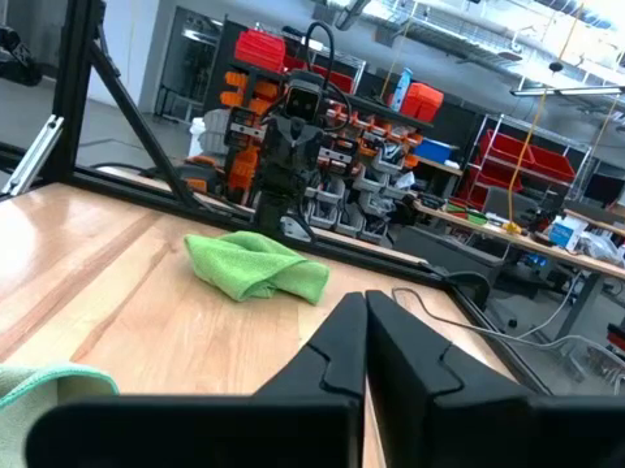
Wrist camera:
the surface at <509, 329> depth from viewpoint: 3.053m
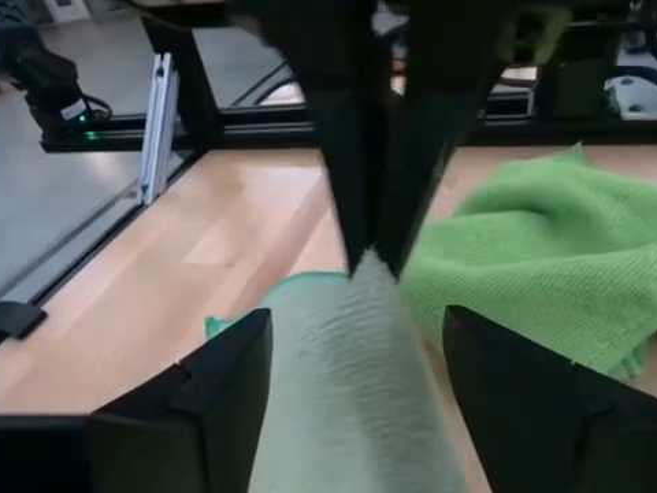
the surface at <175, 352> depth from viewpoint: 0.264m
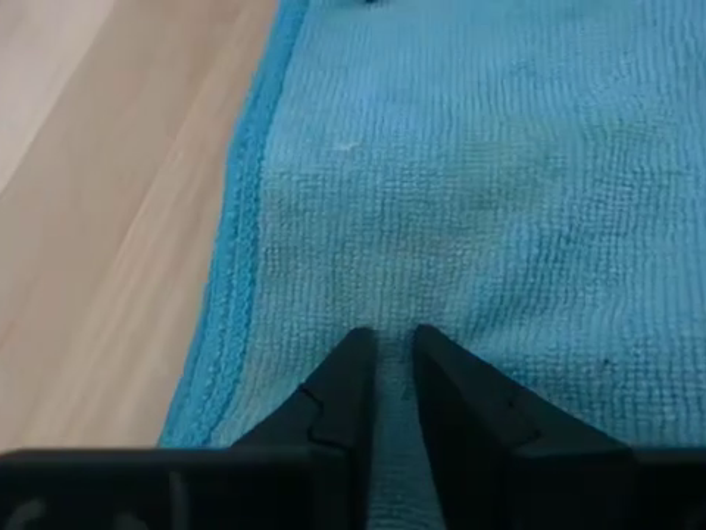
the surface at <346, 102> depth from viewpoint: 0.121m
